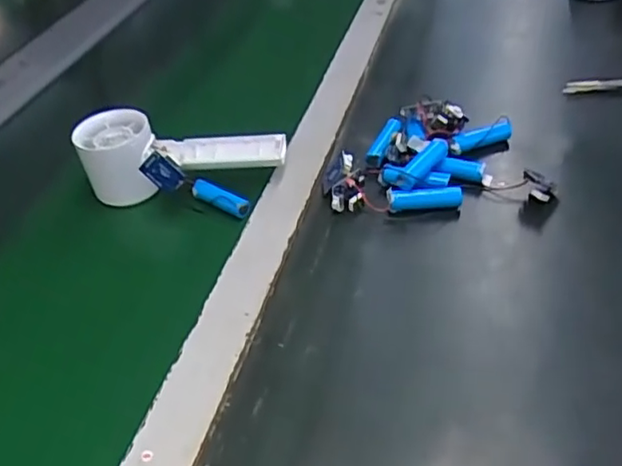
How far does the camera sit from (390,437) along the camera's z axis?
0.319m

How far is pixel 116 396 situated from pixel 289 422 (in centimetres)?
25.5

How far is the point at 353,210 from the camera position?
1.483 ft

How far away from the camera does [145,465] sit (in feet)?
1.030

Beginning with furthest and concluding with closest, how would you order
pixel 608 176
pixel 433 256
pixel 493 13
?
pixel 493 13, pixel 608 176, pixel 433 256

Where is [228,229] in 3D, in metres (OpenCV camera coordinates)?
(-0.063, -0.003, 0.481)

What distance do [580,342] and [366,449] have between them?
0.137 metres

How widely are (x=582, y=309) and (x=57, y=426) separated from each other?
41.5cm

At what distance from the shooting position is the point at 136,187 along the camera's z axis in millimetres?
484

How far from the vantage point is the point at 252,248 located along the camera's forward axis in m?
0.436

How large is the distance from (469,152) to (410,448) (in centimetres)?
25.0

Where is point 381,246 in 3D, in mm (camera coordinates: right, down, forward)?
(47, 9, 423)

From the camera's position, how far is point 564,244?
415mm

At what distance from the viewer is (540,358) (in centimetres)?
34.7

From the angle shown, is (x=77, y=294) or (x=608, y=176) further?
(x=77, y=294)

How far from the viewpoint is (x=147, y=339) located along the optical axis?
1.719 ft

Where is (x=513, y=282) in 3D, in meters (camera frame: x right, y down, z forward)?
(0.126, 0.030, 0.389)

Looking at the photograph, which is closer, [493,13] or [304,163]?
[304,163]

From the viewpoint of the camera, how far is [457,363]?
1.140 ft

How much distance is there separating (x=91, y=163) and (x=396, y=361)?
0.280 m

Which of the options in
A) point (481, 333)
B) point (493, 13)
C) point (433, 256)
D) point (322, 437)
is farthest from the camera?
point (493, 13)

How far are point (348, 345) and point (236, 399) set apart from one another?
0.071 meters

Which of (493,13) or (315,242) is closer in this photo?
(315,242)
